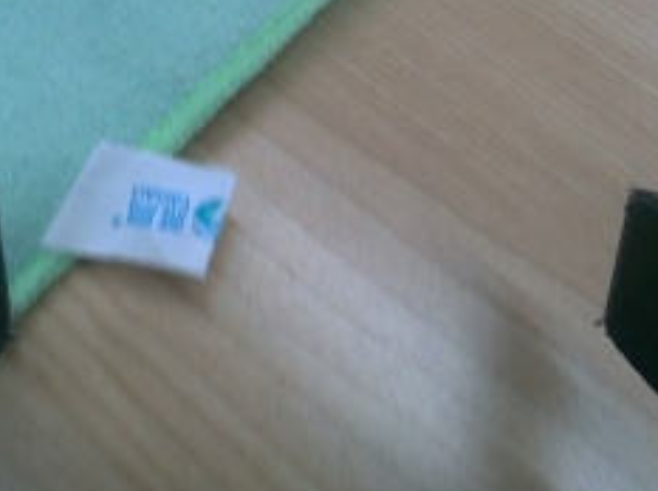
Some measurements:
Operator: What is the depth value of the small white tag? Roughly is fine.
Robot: 11 centimeters
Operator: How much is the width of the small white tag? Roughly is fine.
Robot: 2 centimeters
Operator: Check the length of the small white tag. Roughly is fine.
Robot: 3 centimeters
